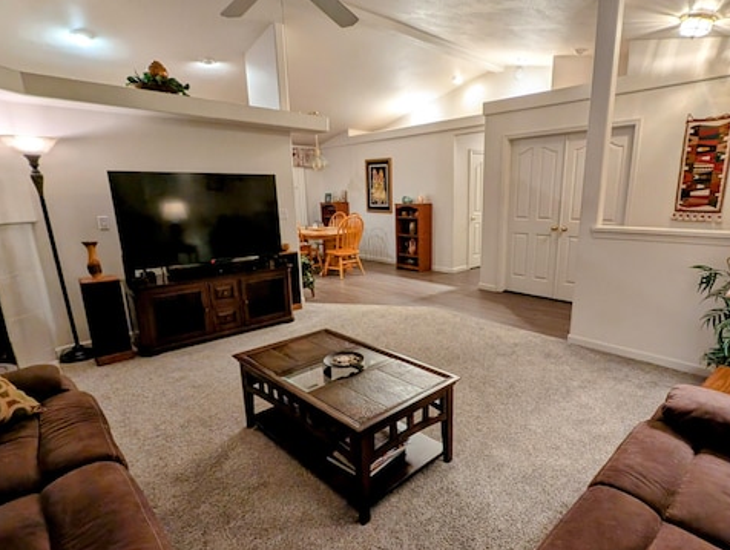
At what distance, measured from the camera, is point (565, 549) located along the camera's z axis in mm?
968

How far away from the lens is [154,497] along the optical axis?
1.98 m

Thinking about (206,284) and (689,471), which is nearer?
(689,471)

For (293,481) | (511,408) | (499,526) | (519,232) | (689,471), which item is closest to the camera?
(689,471)

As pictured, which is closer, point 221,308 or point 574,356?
point 574,356

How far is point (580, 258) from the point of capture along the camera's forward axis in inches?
136

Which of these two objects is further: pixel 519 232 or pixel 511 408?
pixel 519 232

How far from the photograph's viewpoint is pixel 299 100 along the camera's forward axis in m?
6.71

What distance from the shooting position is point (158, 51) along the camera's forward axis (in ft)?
15.6

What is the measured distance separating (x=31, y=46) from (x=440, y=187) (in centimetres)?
488

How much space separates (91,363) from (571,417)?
3.65 metres

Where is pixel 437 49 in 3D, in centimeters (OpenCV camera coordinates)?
(95, -281, 535)

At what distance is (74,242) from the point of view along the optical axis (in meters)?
3.86

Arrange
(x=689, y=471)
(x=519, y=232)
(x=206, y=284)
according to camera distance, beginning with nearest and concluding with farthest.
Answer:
(x=689, y=471)
(x=206, y=284)
(x=519, y=232)

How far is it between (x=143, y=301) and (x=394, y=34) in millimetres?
3955

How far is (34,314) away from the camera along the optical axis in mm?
3558

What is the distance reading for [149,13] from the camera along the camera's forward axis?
13.8 feet

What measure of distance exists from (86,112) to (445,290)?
412 cm

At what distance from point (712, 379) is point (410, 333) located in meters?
2.44

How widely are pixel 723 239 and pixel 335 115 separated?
603 centimetres

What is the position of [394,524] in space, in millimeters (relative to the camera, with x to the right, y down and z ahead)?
(131, 1038, 1684)

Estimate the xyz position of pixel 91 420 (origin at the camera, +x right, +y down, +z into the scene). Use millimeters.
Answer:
(-1080, 591, 1791)

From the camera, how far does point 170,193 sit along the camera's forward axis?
12.4ft
